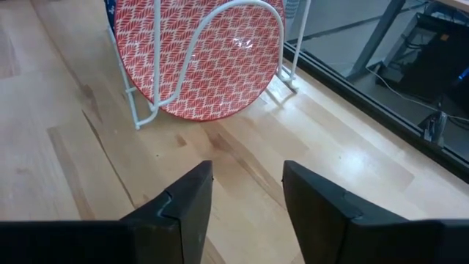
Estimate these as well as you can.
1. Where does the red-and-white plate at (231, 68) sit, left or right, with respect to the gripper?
Left, I think.
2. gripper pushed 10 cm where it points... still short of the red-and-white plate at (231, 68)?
Yes.
